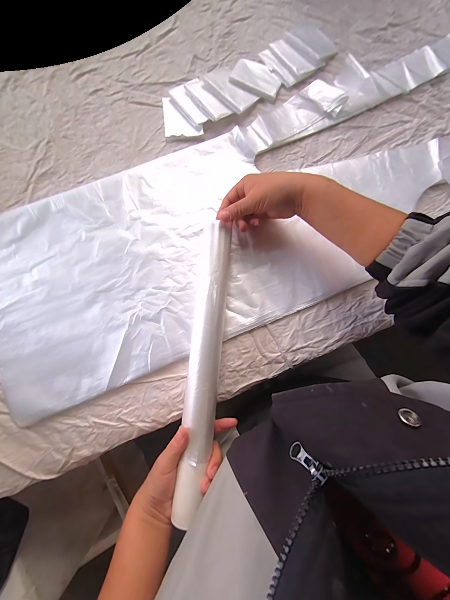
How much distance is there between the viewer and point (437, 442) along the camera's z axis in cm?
12.9

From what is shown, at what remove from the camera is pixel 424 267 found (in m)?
0.238

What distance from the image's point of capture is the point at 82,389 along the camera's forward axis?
1.077ft

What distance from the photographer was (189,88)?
40.8cm

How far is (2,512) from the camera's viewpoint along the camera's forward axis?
409 millimetres

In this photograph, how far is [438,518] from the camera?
0.340 feet

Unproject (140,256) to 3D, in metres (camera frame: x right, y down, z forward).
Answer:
(-0.123, -0.063, 0.364)

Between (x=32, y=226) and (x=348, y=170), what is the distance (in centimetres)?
49.0

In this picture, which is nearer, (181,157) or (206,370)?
(206,370)

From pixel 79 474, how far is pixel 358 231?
833 millimetres

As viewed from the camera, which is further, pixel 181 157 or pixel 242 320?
pixel 181 157

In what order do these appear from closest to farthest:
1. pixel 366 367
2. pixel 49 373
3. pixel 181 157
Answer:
pixel 49 373, pixel 181 157, pixel 366 367

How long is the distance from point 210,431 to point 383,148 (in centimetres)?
50.6

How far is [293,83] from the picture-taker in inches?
16.71

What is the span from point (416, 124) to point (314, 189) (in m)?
0.298

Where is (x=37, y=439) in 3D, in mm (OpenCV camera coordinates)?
(-246, 183, 326)

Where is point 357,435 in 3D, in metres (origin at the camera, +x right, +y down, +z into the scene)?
(0.073, 0.075, 0.137)

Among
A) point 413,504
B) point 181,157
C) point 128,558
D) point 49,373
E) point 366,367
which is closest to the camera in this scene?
point 413,504

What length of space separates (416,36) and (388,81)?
0.135 metres

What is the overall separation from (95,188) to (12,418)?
0.341 metres

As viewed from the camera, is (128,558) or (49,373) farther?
(49,373)

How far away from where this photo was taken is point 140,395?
1.106ft

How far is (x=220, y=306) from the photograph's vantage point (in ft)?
1.074
